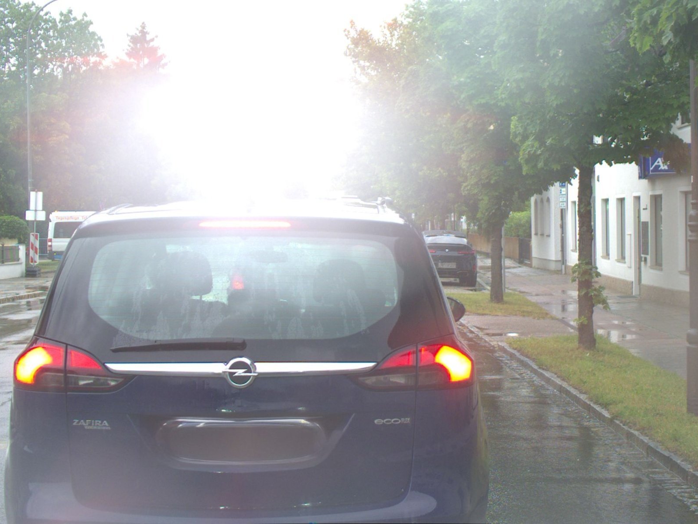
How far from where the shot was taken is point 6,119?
58714 mm

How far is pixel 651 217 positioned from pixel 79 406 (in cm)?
3162

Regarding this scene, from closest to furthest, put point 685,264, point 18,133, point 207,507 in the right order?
point 207,507 → point 685,264 → point 18,133

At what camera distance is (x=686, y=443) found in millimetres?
9978

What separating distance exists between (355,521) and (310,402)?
0.42m

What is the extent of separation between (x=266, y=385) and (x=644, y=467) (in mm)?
5624

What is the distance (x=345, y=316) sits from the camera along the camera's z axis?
5095mm

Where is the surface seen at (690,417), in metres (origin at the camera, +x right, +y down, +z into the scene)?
(2.60, 1.18, 11.37)

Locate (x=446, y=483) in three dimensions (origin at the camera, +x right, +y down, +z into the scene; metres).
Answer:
(0.33, 0.74, 5.05)

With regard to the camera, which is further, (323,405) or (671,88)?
(671,88)

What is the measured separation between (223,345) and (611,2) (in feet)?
37.2

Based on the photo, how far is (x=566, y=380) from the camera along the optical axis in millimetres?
14813

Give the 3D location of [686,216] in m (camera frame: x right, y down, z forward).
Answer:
(6.92, -0.93, 30.52)

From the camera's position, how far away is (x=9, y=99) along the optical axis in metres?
57.0

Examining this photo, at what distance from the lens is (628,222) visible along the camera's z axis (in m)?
38.6

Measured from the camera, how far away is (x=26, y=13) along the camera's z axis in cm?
5798

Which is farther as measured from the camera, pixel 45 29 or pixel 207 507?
pixel 45 29

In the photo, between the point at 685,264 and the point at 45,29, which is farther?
the point at 45,29

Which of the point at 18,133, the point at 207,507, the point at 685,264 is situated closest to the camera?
the point at 207,507

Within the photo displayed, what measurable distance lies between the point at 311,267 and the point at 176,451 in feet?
2.50

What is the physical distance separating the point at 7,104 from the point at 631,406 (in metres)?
47.9

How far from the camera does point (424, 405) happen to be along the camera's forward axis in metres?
5.08

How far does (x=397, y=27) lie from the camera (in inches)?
2224
